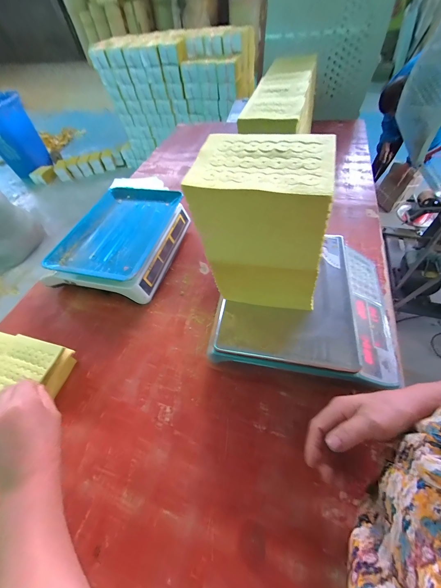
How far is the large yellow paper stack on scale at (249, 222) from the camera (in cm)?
34.7
